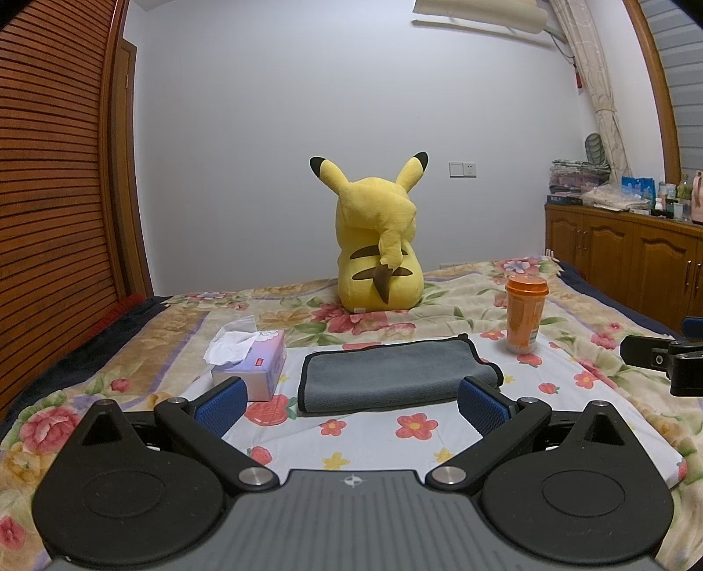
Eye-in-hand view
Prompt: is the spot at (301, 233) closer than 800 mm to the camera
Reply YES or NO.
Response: NO

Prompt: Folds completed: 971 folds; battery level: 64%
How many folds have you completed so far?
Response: 971 folds

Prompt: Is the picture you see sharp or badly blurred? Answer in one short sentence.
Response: The picture is sharp, with objects clearly visible.

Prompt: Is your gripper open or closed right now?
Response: It is open.

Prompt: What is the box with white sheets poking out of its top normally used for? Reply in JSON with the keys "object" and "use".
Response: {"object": "tissue box", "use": "holding and dispensing tissues"}

